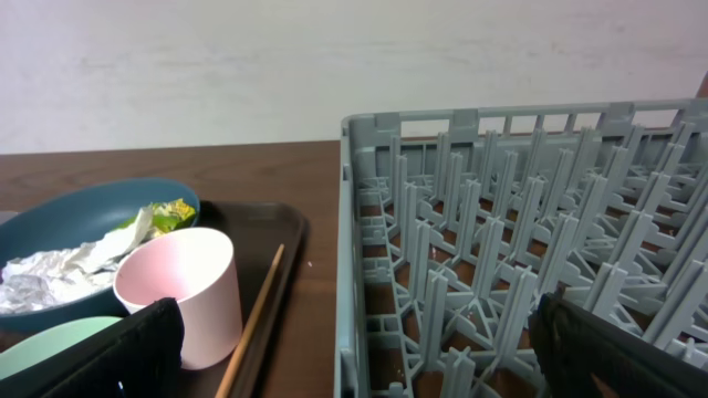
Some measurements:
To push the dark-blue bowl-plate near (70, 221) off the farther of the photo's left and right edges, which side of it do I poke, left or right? left
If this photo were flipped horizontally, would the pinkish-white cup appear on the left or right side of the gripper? right
